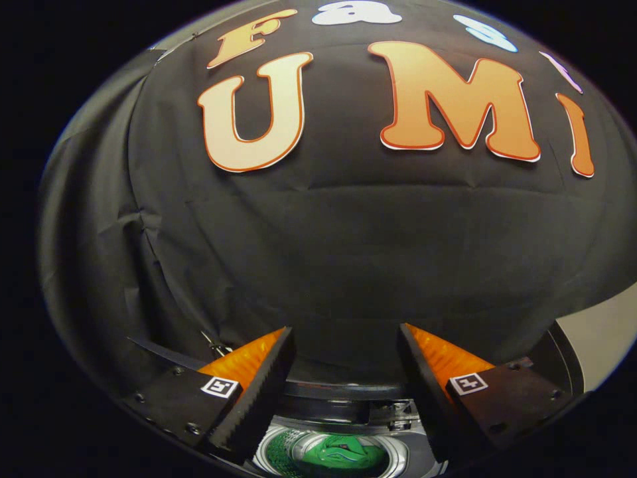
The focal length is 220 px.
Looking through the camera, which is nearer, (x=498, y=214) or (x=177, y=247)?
(x=498, y=214)

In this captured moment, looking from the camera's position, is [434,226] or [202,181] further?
[202,181]

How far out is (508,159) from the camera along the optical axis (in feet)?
0.914

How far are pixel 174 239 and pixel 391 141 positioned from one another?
0.659 meters

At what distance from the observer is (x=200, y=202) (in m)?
0.527

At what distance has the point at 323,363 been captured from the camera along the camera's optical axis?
633 mm

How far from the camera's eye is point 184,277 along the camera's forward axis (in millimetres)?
619

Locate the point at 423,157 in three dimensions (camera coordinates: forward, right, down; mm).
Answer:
(341, 186, -177)

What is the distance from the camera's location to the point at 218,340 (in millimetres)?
737

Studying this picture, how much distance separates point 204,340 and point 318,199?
83.5 centimetres

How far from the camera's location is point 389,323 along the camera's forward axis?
0.492 m

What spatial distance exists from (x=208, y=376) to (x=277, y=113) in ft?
1.619

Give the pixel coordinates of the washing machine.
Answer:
(342, 408)

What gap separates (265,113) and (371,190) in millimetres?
310

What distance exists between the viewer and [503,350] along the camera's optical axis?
43.1 cm

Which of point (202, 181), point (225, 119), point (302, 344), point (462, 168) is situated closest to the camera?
point (462, 168)

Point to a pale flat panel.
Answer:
[607, 328]

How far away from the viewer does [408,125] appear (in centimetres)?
32.6

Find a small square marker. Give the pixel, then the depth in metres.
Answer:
(219, 387), 0.065 metres

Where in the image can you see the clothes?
[338, 457]

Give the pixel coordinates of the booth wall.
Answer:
(116, 252)

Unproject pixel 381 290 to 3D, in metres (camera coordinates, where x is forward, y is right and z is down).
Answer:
(0.462, 0.139, 0.133)
